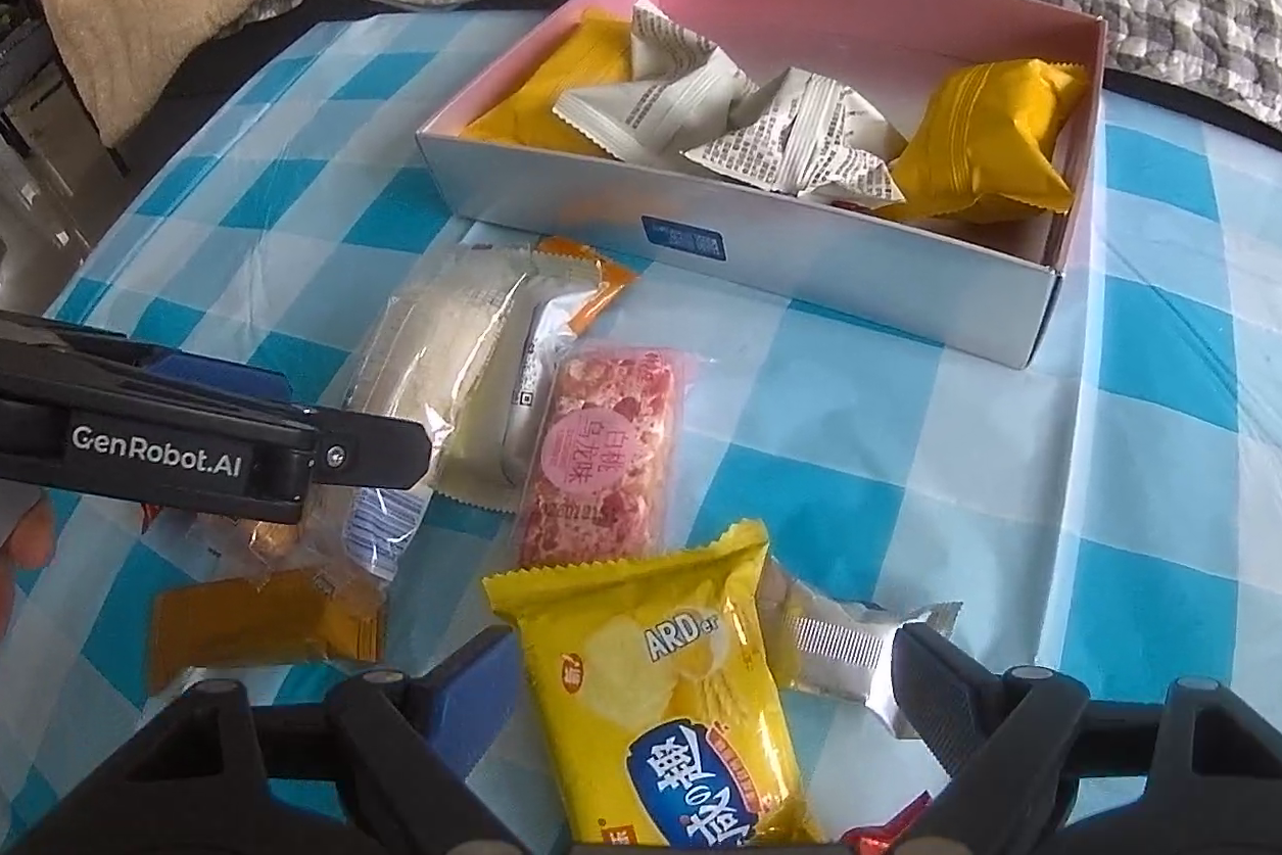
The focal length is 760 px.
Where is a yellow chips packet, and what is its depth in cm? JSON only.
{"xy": [659, 704], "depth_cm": 16.0}
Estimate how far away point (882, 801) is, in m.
0.174
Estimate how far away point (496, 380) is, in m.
0.229
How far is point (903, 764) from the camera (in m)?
0.178
